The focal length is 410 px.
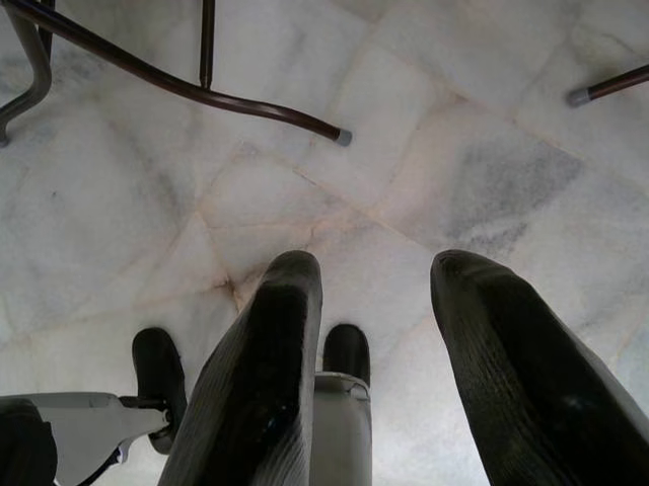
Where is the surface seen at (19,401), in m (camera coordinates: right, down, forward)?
(-0.267, 0.140, 0.358)

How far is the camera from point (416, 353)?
0.63 metres

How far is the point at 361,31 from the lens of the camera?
717 mm

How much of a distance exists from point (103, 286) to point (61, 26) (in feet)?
1.35

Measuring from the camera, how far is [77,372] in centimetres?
67.7

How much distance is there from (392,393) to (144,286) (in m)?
0.44

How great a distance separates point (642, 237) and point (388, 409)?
467 mm

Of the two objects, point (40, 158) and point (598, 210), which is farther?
point (40, 158)

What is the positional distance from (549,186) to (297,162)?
0.41 metres

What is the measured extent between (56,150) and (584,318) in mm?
933

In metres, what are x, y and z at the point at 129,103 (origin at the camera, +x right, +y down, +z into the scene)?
(-0.354, -0.250, 0.738)

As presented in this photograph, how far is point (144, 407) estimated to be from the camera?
55.1cm

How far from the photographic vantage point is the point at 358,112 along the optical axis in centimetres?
69.2

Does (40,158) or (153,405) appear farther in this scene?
(40,158)

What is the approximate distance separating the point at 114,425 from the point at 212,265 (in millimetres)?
282

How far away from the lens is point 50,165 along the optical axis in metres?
0.74

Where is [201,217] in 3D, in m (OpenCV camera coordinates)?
(-0.208, -0.040, 0.692)

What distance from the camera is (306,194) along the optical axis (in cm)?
67.9

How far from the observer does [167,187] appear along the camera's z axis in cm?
70.5

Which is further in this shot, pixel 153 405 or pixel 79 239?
pixel 79 239

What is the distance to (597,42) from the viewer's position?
0.67 metres
